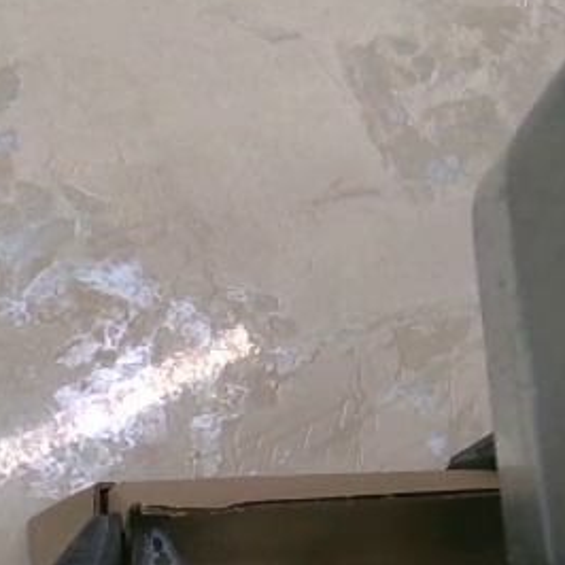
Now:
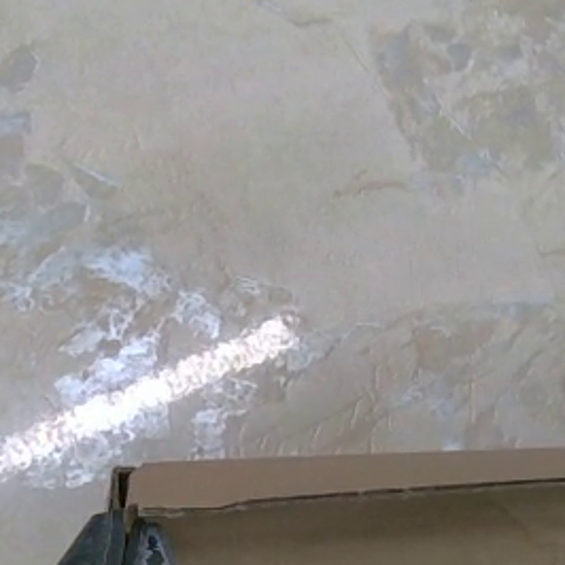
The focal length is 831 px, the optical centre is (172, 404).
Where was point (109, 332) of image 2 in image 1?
[104, 343]
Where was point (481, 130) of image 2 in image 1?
[447, 138]
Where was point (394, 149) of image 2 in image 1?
[367, 158]
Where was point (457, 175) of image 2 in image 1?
[427, 181]
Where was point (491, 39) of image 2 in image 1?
[452, 51]
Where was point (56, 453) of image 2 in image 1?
[59, 463]
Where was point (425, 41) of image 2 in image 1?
[391, 54]
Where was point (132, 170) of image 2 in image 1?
[119, 185]
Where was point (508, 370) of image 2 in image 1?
[485, 366]
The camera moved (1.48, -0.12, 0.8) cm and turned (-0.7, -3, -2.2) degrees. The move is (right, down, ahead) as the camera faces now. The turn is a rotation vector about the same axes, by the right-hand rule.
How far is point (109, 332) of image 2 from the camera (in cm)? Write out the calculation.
In image 1: (104, 343)
Lens distortion: small
Without the rotation = (104, 343) rotated by (0.7, 3, 2.2) degrees = (150, 331)
Shift in x = 150 - 109 = 41 px
Pixels from centre = 150 - 172 = -22 px
Depth = (focal length * move right - pixels from centre * move ahead) / shift = (831 * 1.48 - (-22) * 0.8) / 41 = (1229.88 - (-17.6)) / 41 = 1247.48 / 41 = 30.4 cm
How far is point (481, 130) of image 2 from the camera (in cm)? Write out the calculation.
In image 1: (447, 138)
Lens distortion: small
Without the rotation = (447, 138) rotated by (0.7, 3, 2.2) degrees = (508, 133)
Shift in x = 508 - 481 = 27 px
Pixels from centre = 508 - 172 = 336 px
Depth = (focal length * move right - pixels from centre * move ahead) / shift = (831 * 1.48 - 336 * 0.8) / 27 = (1229.88 - 268.8) / 27 = 961.08 / 27 = 35.6 cm
